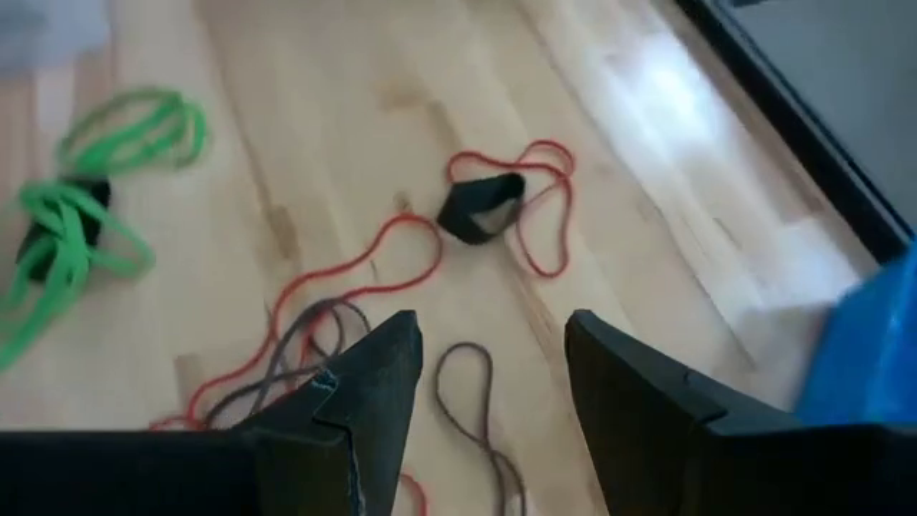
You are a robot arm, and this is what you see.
Viewed through the wrist-mounted camera, the blue basket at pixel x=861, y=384 is displaced vertically from the gripper's boresight by 6.8 cm down.
Depth-wise, along the approach, the blue basket lies in front of the fingers by 7.1 cm.
I need to move sideways to line up with the blue basket, and the move is 16.5 cm right.
